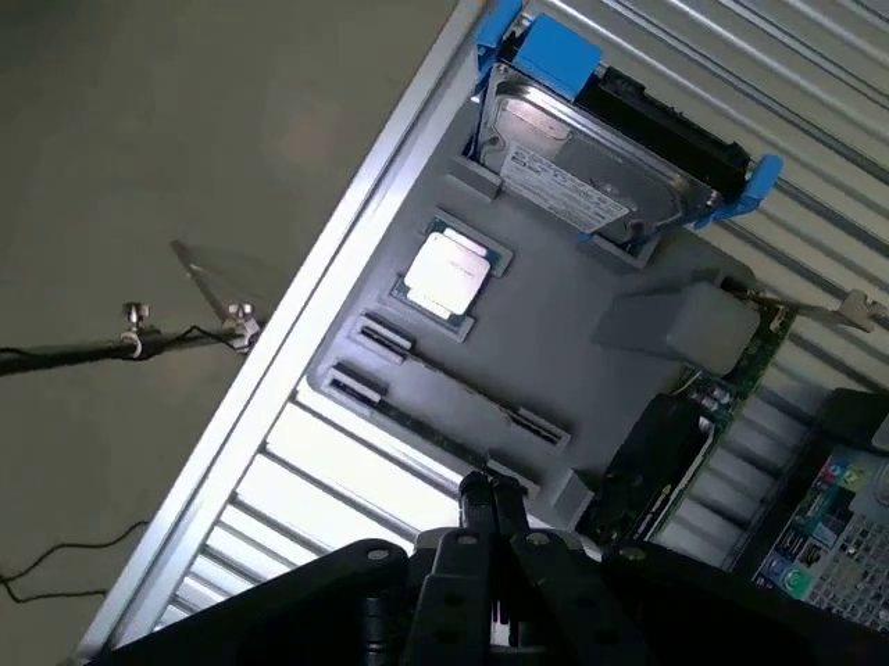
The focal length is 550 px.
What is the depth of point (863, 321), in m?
0.226
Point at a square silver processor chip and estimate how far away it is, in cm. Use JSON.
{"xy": [446, 276], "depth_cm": 32.8}
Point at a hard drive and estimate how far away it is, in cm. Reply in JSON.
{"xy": [560, 158], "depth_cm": 23.4}
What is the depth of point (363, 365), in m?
0.343
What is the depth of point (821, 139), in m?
0.345
